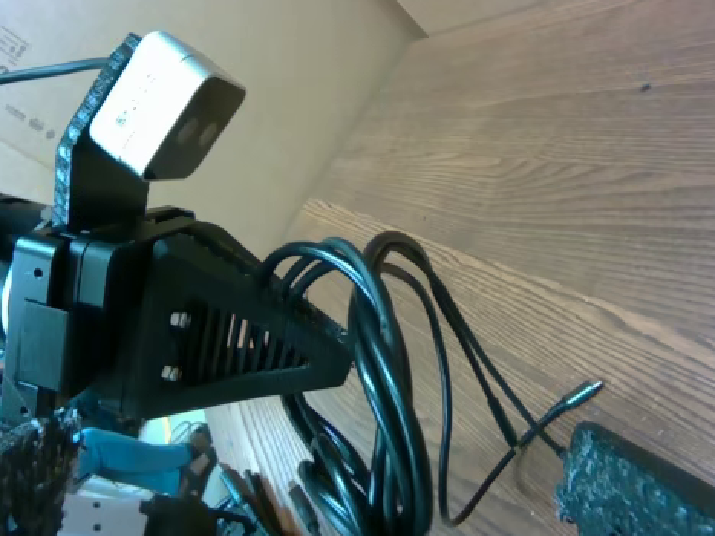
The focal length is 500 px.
[INFO] proximity winner the surface at x=394, y=29 vs the surface at x=280, y=363: the surface at x=280, y=363
[INFO] direct distance the surface at x=146, y=65–the surface at x=487, y=158: 520 millimetres
[INFO] the surface at x=187, y=181 distance to camera: 891 millimetres
[INFO] depth at the surface at x=472, y=107: 697 millimetres
[INFO] distance from camera to the surface at x=519, y=169: 558 millimetres
[INFO] closer to viewer the surface at x=487, y=158 vs the surface at x=146, y=65: the surface at x=146, y=65
[INFO] the surface at x=280, y=363 to the surface at x=394, y=29 straight line: 959 millimetres
